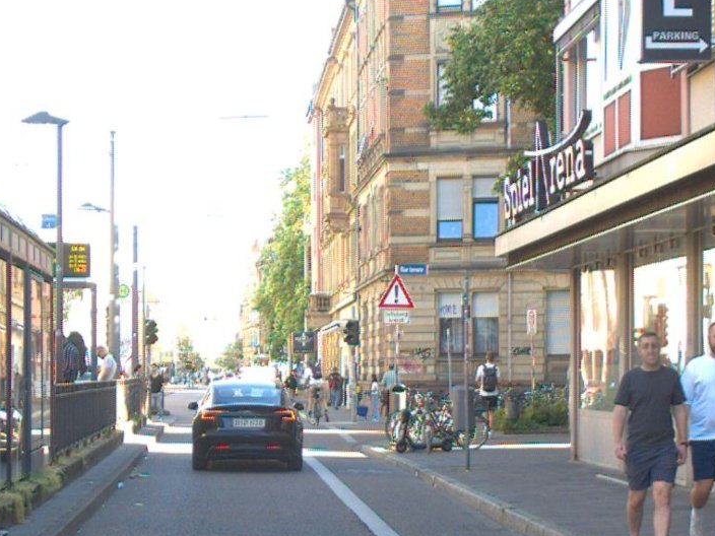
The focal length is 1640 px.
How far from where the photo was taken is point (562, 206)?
954 inches

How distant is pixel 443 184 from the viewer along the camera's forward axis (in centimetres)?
5568

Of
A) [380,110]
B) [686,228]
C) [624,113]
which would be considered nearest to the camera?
[686,228]

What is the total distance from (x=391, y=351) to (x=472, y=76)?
51.7 ft

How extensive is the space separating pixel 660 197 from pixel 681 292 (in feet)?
10.2

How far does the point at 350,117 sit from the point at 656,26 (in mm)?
53105

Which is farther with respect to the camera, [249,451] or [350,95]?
[350,95]

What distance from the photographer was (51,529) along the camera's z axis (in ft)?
48.8

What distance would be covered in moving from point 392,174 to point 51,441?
123ft

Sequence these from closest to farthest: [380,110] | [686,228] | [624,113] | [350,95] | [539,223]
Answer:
[686,228] < [624,113] < [539,223] < [380,110] < [350,95]

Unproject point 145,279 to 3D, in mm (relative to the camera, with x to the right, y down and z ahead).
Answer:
(-6378, 334, 49089)

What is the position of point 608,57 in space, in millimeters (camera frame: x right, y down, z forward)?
(3370, -2686, 22534)

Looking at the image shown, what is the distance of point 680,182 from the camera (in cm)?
1664

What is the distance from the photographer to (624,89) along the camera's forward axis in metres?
21.6

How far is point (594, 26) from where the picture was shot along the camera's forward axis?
24.2 m

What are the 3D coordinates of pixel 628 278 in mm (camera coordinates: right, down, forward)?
(3779, 156, 23247)

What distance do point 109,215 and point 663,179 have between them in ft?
69.2

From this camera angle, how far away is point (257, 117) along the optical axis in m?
48.7

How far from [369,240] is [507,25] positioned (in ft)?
82.4

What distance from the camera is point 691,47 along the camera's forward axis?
16.6 meters

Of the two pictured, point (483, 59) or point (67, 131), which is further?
point (483, 59)

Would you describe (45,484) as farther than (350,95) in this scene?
No

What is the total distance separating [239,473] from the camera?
87.2 feet
